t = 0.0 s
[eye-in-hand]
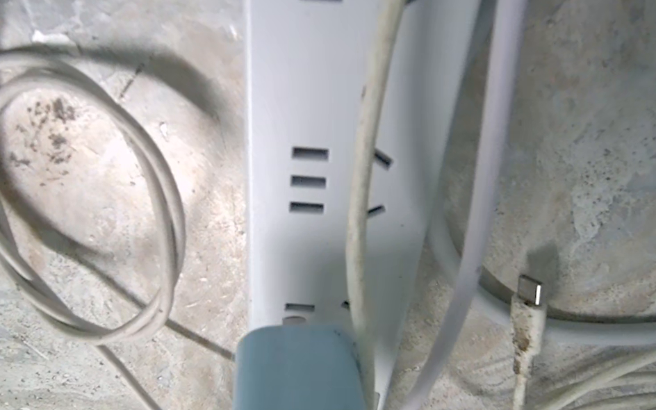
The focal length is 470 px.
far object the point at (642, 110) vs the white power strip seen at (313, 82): The point at (642, 110).
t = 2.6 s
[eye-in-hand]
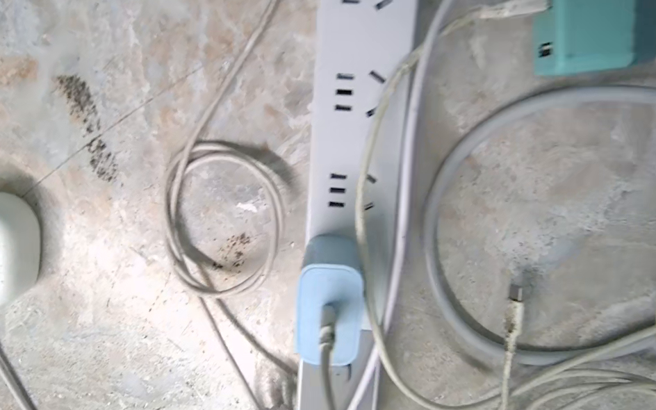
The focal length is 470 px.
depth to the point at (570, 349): 26.7cm.
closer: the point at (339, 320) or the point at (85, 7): The point at (339, 320).
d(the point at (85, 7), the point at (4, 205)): 10.7cm.
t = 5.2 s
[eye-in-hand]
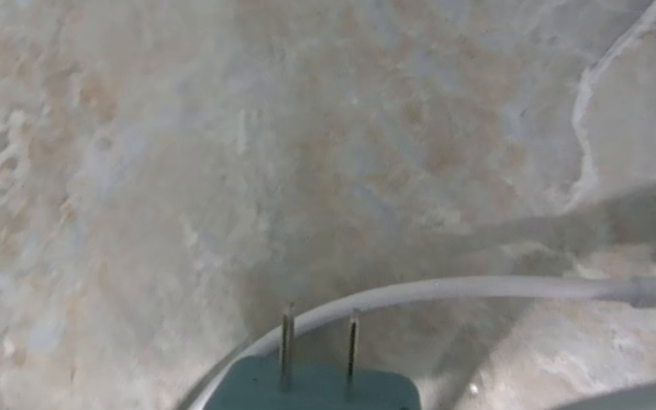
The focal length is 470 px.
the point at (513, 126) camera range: 10.9cm.
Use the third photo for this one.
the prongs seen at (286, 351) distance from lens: 9.3cm.
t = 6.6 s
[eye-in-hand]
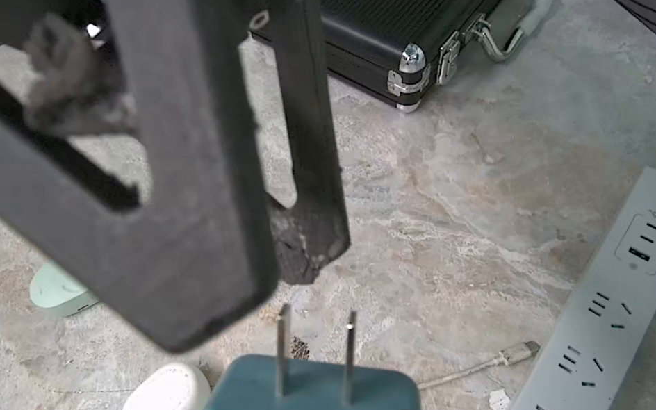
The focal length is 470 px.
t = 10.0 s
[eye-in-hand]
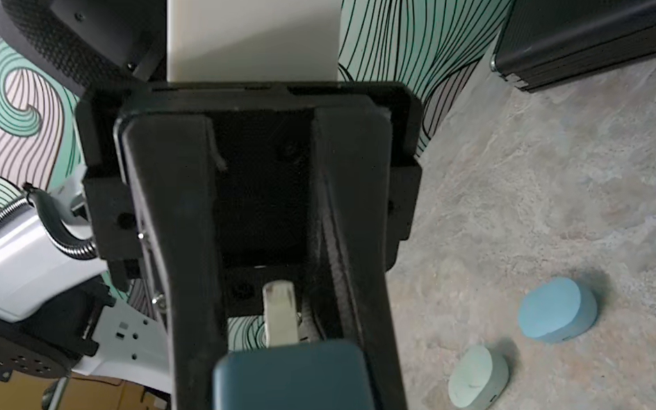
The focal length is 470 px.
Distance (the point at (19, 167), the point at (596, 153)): 75.4cm.
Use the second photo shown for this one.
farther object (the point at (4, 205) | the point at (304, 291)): The point at (4, 205).
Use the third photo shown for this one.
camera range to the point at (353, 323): 10.4cm.
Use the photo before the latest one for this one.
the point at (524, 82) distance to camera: 46.4cm.
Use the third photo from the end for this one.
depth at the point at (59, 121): 11.4cm.
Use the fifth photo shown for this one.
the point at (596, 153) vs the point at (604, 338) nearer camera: The point at (604, 338).
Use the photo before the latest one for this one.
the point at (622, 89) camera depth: 45.3cm.
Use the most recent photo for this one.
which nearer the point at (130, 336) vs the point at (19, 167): The point at (130, 336).
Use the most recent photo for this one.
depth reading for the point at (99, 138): 13.0cm.
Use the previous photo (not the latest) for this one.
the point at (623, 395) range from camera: 30.9cm.
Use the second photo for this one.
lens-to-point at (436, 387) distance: 27.4cm.
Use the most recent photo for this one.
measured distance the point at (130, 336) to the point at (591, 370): 40.2cm.
